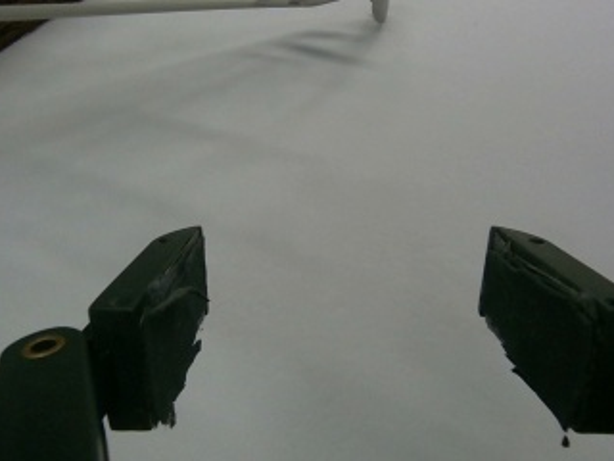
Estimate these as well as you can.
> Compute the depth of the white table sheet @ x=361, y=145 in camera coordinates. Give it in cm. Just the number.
24.2
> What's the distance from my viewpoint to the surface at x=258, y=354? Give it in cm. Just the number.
17.9
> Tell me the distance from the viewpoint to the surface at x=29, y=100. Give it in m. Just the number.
0.300
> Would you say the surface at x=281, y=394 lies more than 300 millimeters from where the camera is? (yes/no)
no
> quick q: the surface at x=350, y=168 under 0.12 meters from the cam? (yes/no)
no
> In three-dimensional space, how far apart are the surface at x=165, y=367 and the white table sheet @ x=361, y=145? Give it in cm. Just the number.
19.1
